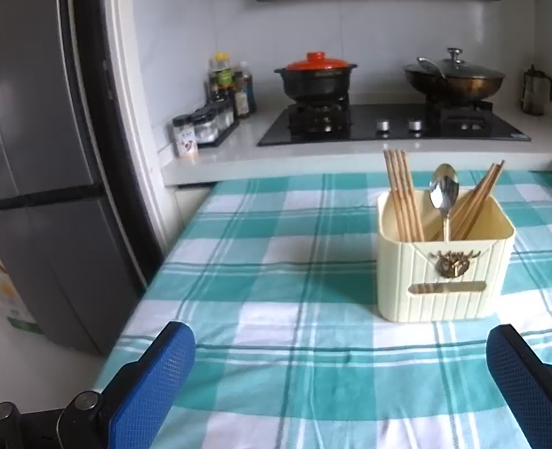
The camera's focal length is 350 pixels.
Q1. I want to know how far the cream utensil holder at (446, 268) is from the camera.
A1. 0.356 m

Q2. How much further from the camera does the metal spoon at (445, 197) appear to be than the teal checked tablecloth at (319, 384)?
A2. 0.068 m

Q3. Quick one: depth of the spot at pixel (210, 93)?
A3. 1.184 m

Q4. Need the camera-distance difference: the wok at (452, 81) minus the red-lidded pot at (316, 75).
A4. -0.126 m

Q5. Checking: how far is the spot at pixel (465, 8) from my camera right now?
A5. 0.989 m

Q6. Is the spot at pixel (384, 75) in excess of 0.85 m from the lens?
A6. yes

